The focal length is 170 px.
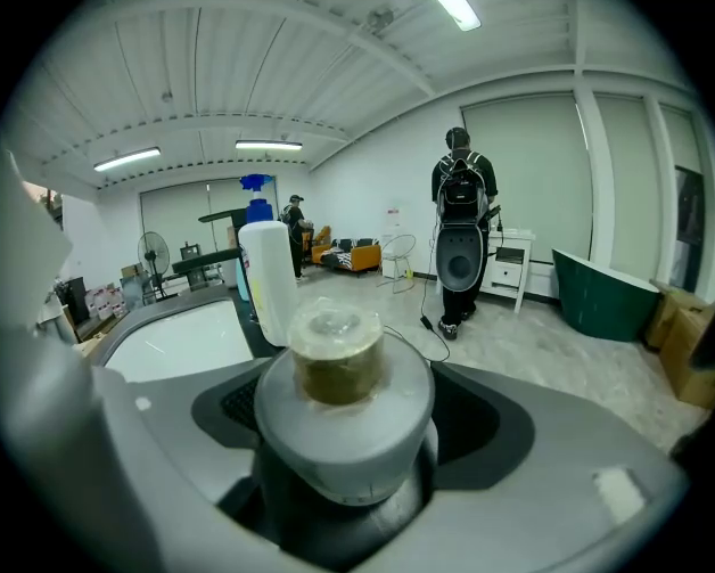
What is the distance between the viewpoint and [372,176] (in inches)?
116.48

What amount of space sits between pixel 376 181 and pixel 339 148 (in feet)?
4.36

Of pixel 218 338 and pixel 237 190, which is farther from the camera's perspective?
pixel 237 190

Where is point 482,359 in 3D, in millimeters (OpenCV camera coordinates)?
(877, 520, 1011)

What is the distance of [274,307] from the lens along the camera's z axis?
0.561 feet

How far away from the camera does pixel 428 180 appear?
2234mm

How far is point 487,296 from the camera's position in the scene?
1.84m

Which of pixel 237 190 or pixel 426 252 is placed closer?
pixel 426 252

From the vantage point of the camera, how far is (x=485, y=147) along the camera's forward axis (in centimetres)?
154.5

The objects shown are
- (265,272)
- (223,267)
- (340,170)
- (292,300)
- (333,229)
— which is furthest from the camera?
(333,229)

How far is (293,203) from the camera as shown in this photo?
2.89m

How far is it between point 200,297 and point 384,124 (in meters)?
3.68

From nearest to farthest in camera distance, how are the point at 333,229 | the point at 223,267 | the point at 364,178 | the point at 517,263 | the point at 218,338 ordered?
the point at 218,338 → the point at 223,267 → the point at 517,263 → the point at 364,178 → the point at 333,229

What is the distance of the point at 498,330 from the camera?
1.24m

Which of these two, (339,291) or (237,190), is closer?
(339,291)

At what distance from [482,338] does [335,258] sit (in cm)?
279.6

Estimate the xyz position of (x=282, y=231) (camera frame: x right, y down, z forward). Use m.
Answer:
(-0.074, -0.054, 0.158)

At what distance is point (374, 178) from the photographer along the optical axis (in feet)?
9.69

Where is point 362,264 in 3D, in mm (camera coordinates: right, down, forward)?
(93, -394, 3097)

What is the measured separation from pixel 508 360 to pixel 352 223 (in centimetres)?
364.3

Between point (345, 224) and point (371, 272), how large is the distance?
149.4cm

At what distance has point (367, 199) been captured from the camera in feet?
10.63

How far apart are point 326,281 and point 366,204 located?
1.77 metres
